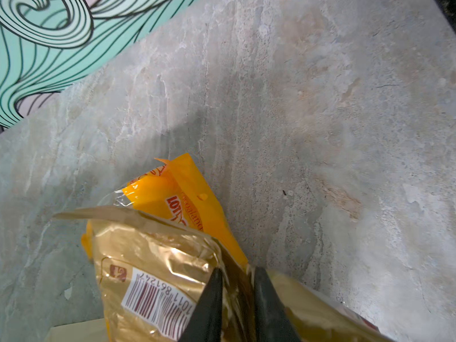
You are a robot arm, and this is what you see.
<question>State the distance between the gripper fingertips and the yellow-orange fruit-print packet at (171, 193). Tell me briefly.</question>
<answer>The fingertips are 10.2 centimetres from the yellow-orange fruit-print packet at (171, 193).</answer>
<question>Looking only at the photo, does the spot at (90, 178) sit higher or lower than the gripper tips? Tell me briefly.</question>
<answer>The spot at (90, 178) is higher in the photo.</answer>
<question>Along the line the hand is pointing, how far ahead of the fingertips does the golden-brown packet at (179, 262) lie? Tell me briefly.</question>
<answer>I'd say 0.9 centimetres.</answer>
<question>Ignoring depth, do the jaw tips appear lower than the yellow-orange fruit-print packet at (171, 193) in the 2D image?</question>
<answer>Yes.</answer>
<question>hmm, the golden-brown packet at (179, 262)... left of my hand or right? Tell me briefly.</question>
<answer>Left, as far as I can tell.</answer>
